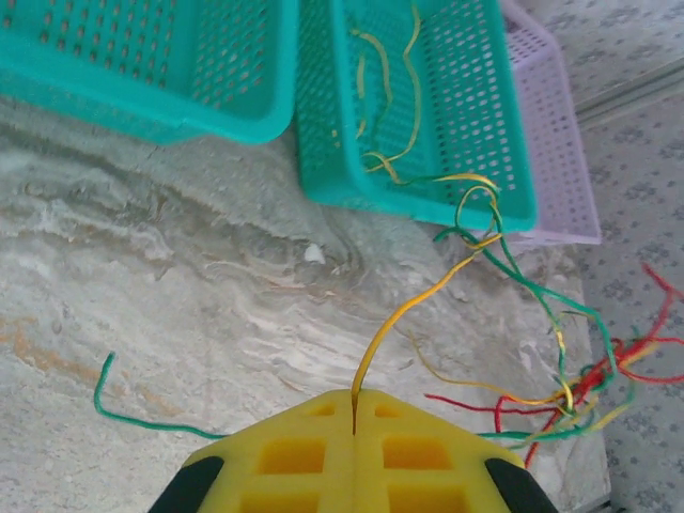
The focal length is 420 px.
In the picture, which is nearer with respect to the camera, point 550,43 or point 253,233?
point 253,233

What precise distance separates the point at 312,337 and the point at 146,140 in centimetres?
19.6

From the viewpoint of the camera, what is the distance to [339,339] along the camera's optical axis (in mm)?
370

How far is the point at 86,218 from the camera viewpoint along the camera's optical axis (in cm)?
26.0

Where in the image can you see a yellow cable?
(376, 341)

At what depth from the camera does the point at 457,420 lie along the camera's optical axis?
451mm

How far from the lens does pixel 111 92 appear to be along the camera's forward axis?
18.3 centimetres

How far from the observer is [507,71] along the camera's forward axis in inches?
18.02

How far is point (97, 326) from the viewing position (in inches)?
9.96

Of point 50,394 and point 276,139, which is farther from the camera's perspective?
point 276,139

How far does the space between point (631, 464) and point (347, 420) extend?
855 mm

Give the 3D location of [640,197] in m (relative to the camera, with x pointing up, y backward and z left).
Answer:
(0.110, -0.759, -0.537)

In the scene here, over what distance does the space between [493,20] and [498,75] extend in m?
0.07

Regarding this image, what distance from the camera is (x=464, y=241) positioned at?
52.4 cm

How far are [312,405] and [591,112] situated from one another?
95.0 centimetres

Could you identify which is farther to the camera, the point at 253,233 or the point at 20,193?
the point at 253,233

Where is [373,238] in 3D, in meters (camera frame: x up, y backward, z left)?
(0.018, -0.422, -0.026)

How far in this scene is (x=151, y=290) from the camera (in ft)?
0.91
